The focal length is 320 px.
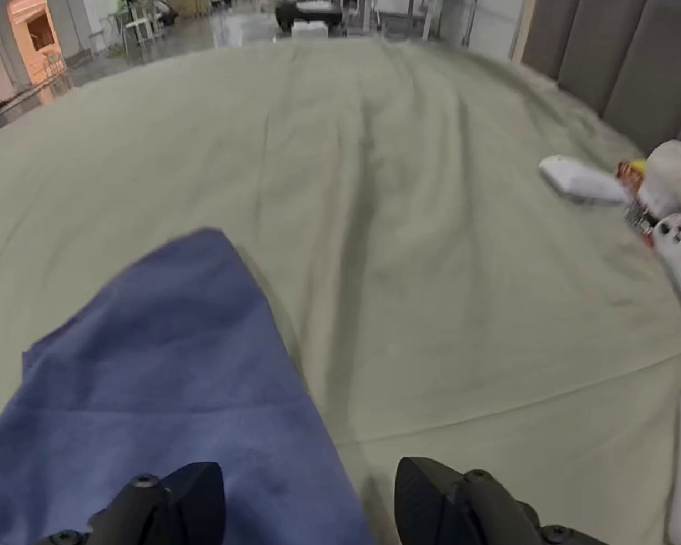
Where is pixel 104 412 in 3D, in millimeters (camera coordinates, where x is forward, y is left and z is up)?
(146, 148, -82)

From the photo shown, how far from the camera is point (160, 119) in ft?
0.992

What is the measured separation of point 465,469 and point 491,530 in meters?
0.046

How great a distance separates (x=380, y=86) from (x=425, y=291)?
308 millimetres

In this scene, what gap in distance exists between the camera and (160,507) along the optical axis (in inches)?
2.69

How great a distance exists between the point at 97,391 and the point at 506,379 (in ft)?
0.744

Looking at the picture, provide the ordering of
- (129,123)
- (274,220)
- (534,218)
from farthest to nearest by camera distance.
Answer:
(129,123) → (534,218) → (274,220)

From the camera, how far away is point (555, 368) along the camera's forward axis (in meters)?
0.140

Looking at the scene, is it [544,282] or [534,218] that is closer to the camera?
[544,282]

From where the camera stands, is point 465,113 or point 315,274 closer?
point 315,274

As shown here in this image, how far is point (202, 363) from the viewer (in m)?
0.127

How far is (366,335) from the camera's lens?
0.476 ft

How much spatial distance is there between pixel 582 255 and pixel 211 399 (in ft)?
0.855

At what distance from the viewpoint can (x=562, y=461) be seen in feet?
0.360

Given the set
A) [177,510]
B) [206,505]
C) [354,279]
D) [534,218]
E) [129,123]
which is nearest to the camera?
[177,510]

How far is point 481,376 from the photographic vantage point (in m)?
0.135

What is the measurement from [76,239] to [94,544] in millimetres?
214

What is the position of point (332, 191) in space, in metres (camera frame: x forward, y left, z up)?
(0.210, 0.005, 0.054)

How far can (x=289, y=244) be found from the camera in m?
0.179

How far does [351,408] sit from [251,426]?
4.2cm

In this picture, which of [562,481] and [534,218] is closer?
[562,481]

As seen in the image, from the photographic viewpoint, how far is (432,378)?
134 mm

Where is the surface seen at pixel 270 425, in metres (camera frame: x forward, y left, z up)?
(0.113, 0.028, -0.061)
